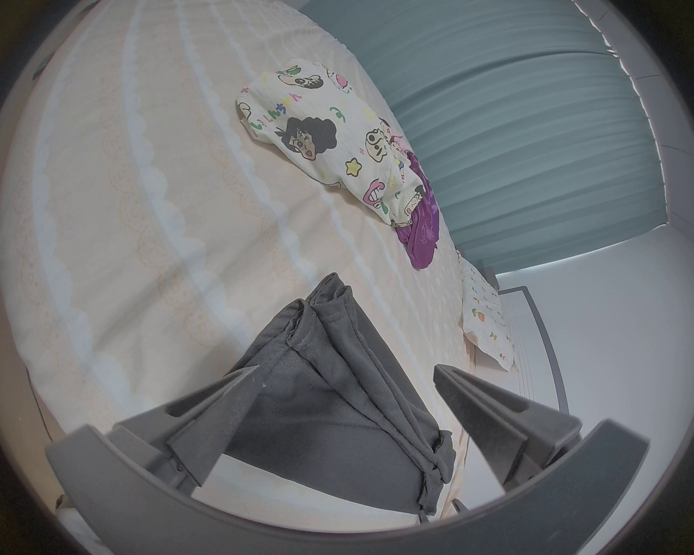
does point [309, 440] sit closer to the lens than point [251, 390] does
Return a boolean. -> false
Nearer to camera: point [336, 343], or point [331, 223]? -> point [336, 343]
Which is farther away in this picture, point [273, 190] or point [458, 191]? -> point [458, 191]
